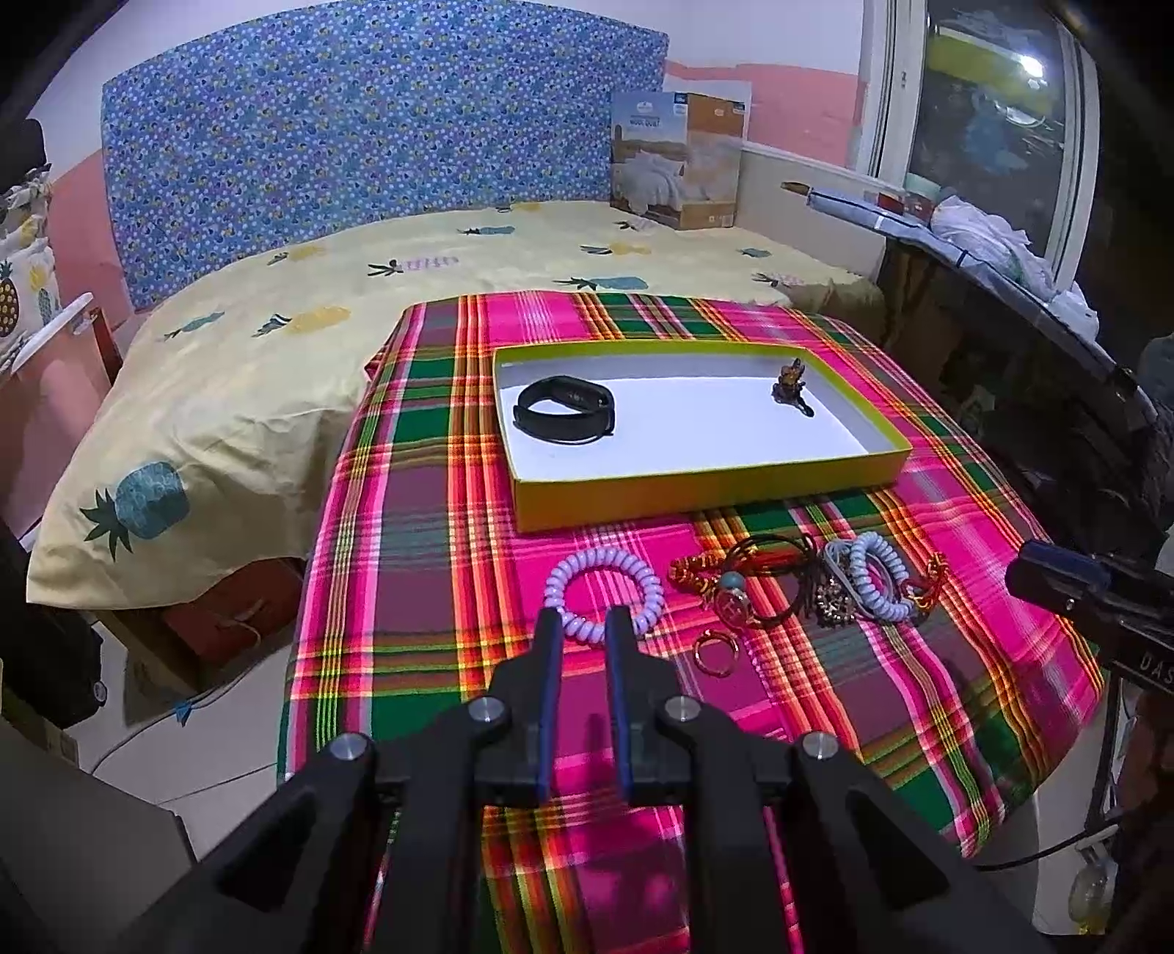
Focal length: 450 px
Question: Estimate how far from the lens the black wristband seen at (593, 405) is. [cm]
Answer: About 29.7 centimeters.

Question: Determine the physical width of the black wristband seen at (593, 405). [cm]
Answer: My estimate is 6.3 centimeters.

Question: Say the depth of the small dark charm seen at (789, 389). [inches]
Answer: Maybe 13.1 inches.

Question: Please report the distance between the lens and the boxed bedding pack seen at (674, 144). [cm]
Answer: I'd say 109.9 centimeters.

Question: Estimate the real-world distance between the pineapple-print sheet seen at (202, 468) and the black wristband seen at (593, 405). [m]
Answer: 0.446 meters or so.

